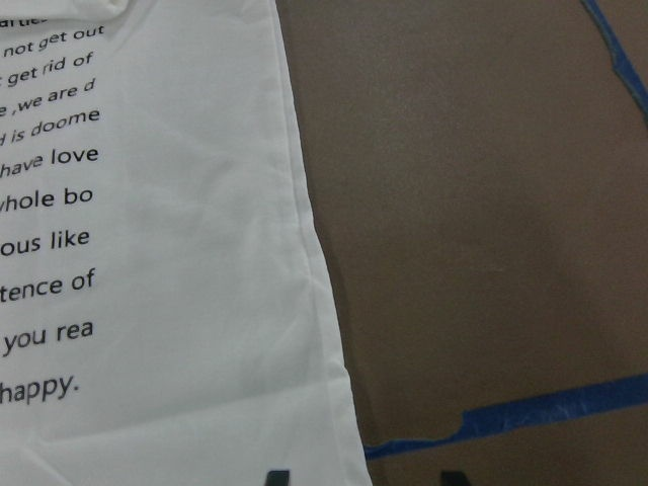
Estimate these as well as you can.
<question>Where along the depth axis is the spot at pixel (231, 430), counting from the camera, in millimetres?</question>
<answer>180</answer>
<question>Report the depth value at the spot at pixel (608, 129). Report lengths in millimetres.</question>
<answer>212</answer>
<question>Report the depth value at the spot at pixel (111, 144). Report lengths in millimetres.</question>
<answer>239</answer>
<question>Now determine: the spot at pixel (540, 177) or the spot at pixel (630, 411), which is farther from the camera?</question>
<answer>spot at pixel (540, 177)</answer>
